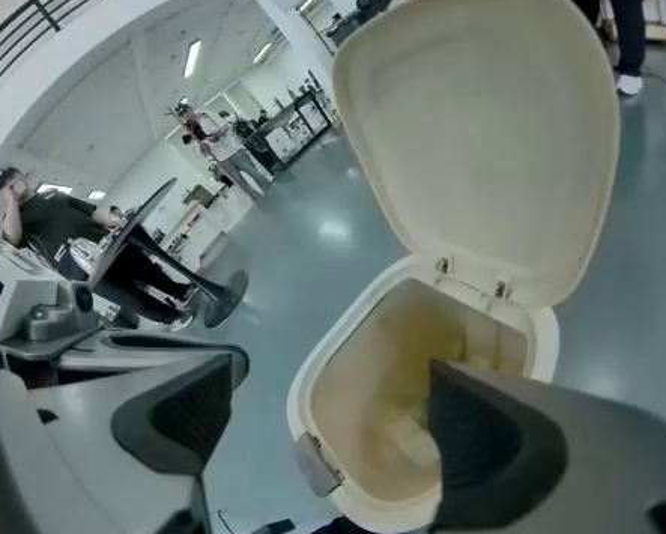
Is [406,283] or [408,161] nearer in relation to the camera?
[408,161]

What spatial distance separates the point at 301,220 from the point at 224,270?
30.86 inches

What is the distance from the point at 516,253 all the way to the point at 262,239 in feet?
5.570

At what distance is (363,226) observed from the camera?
3.565ft

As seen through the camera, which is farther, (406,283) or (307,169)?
(307,169)

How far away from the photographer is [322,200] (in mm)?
1503

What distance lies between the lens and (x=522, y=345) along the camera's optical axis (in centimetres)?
17.5

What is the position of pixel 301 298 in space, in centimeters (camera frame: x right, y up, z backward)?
(-14.4, -14.5, -103.1)

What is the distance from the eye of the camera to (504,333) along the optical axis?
19.7 centimetres

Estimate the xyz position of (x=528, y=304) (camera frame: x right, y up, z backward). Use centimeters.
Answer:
(17.1, -3.5, -16.4)

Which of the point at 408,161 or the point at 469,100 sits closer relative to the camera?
the point at 469,100

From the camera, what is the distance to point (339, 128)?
2.400 m

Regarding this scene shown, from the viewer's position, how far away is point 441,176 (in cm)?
15.9

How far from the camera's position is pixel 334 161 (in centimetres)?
181.2

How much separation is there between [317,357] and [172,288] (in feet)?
6.067

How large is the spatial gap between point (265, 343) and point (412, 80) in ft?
3.427

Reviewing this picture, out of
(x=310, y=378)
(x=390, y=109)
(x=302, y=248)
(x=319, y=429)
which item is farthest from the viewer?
(x=302, y=248)

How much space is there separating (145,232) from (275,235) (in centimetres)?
84.6

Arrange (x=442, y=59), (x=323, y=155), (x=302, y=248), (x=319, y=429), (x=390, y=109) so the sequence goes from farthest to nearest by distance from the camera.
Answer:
1. (x=323, y=155)
2. (x=302, y=248)
3. (x=319, y=429)
4. (x=390, y=109)
5. (x=442, y=59)

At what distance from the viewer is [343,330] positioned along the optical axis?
0.281m

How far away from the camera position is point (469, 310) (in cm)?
23.1

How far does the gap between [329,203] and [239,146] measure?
5.915 feet

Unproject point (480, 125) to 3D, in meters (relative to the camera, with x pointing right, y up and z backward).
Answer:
(0.085, 0.080, -0.104)
